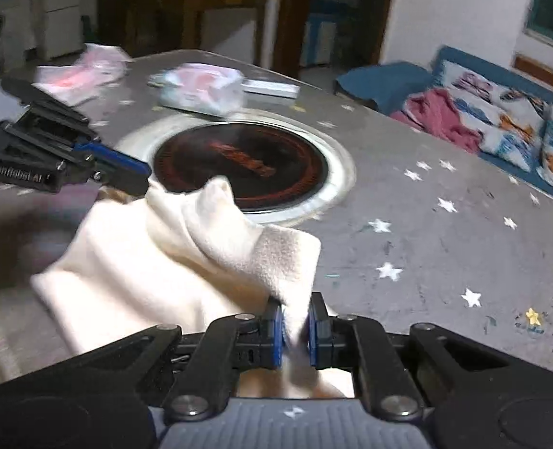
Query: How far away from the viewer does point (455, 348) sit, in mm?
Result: 76
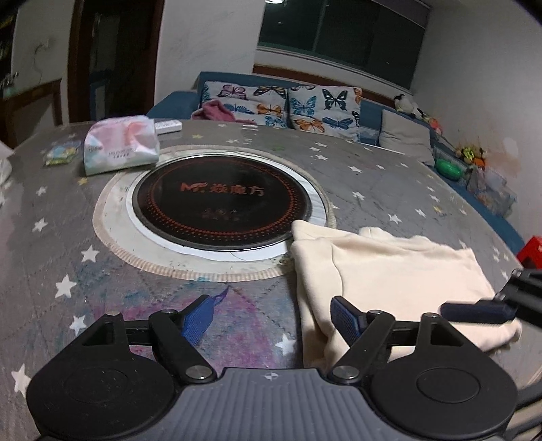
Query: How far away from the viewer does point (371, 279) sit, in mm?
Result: 214
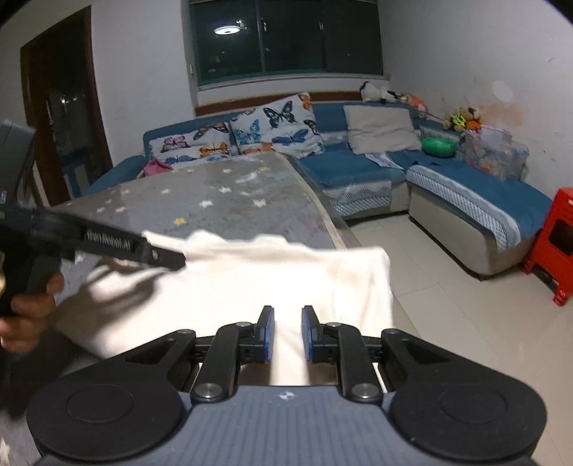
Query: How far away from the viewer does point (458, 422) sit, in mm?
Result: 38
